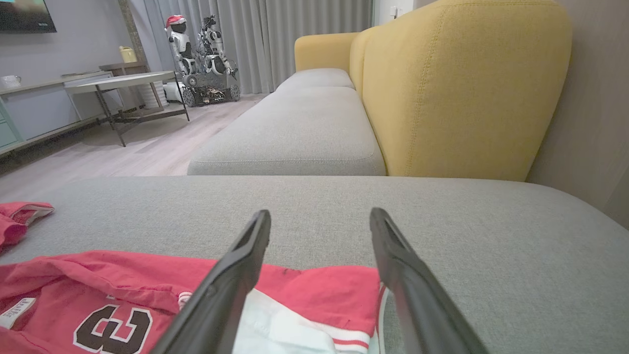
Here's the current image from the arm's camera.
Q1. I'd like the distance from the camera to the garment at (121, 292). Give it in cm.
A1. 22.0

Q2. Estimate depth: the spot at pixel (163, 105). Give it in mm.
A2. 3130

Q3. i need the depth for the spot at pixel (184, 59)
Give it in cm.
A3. 329.4

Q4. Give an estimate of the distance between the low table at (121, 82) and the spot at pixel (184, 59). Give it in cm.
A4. 170.3

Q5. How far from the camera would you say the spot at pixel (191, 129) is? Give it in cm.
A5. 220.6

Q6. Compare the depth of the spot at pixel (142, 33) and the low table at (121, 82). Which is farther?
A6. spot at pixel (142, 33)

